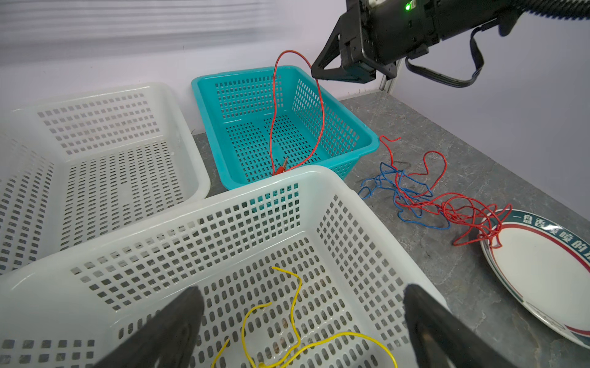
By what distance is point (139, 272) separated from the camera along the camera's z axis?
231mm

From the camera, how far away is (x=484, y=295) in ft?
0.979

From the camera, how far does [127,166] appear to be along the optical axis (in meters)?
0.411

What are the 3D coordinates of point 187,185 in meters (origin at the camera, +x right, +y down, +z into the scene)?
(-0.203, 0.007, 0.376)

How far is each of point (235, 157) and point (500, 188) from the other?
57.5cm

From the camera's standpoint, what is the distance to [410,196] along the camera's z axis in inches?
16.05

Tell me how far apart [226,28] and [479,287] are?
2.080 ft

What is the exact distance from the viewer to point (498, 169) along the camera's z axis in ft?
1.596

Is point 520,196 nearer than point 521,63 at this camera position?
Yes

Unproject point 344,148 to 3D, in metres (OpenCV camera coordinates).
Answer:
(0.092, -0.061, 0.417)

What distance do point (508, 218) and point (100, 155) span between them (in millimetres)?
796

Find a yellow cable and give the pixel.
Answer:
[296, 296]

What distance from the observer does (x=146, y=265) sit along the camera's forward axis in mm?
231

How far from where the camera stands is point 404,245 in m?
0.344

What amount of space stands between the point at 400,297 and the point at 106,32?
1.915ft

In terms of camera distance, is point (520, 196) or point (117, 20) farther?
point (520, 196)

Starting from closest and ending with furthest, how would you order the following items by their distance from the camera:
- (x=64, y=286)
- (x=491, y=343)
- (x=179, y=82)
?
(x=64, y=286) < (x=491, y=343) < (x=179, y=82)

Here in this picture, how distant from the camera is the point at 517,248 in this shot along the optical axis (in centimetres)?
34.6
